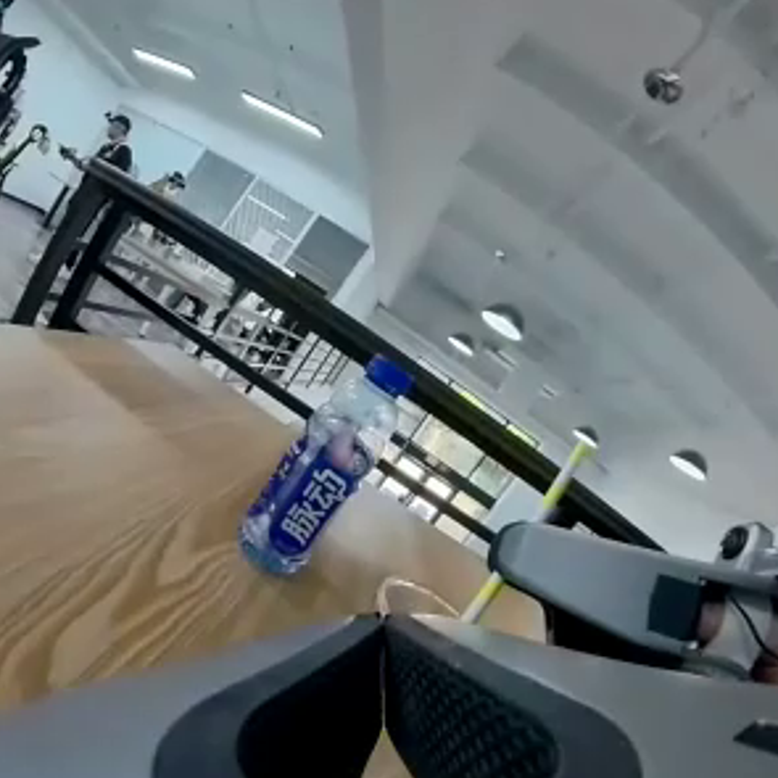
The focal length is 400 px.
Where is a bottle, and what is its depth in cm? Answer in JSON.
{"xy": [317, 486], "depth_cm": 32.4}
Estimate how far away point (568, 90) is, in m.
2.451
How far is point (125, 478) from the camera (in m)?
0.322
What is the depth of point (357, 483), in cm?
34.0
